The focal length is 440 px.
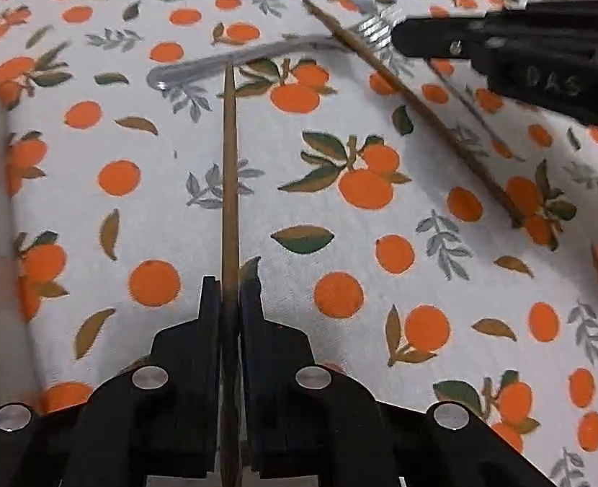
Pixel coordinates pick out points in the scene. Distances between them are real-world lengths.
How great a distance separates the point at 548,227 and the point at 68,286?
9.70 inches

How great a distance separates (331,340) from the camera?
17.8 centimetres

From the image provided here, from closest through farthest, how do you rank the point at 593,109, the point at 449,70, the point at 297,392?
1. the point at 297,392
2. the point at 593,109
3. the point at 449,70

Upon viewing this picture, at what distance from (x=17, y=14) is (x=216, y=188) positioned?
0.713 feet

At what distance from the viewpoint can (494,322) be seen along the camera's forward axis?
0.633 ft

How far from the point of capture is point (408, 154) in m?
0.23

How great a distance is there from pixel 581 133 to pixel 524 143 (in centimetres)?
6.8

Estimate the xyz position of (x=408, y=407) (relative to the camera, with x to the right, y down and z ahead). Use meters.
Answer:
(0.046, 0.067, 0.170)

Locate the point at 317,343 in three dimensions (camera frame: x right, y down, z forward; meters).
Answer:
(0.008, 0.040, 0.176)

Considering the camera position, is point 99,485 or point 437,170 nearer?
point 99,485

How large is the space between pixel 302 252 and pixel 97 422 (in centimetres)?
13.4

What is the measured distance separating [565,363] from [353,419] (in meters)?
0.17

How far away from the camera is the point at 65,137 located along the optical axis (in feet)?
0.66

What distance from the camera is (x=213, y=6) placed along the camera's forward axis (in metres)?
0.27

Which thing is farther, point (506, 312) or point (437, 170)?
point (437, 170)

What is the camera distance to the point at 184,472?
0.07 m

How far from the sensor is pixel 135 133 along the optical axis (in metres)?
0.21

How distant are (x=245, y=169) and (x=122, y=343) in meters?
0.10

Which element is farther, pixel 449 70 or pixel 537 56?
pixel 449 70

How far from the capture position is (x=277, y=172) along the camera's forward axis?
0.21 m

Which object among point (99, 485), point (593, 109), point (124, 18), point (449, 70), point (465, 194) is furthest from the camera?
point (449, 70)

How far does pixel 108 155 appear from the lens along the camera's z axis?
200 millimetres

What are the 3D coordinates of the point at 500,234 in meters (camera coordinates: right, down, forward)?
(0.106, -0.002, 0.216)
